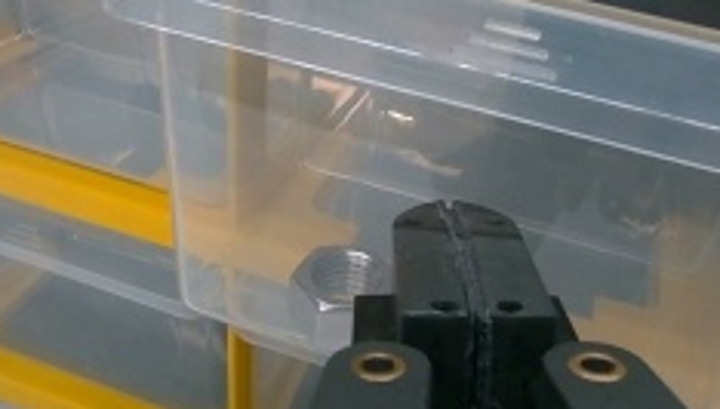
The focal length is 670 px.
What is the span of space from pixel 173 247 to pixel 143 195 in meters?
0.015

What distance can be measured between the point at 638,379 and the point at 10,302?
22.6 cm

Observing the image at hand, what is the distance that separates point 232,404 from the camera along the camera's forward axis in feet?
0.683

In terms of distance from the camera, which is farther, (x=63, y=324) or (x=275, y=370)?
(x=63, y=324)

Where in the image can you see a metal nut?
[340, 278]

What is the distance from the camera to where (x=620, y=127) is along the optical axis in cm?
9.5

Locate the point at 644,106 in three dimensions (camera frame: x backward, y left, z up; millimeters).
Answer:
(-96, -42, 14)

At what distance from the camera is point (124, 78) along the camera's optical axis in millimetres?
163

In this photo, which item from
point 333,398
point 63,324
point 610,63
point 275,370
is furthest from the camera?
point 63,324

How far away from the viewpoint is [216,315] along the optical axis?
0.542ft

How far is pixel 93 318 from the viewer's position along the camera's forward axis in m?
0.226

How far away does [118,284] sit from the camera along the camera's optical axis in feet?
0.601

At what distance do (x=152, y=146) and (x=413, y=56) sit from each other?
8.9 cm

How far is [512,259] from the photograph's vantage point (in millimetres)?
90

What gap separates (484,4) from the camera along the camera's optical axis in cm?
9.6

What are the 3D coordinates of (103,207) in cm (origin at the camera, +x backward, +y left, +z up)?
(-17.6, 6.6, -0.1)

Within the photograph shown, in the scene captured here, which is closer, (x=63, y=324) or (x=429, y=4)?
(x=429, y=4)

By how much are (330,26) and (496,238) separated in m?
0.043
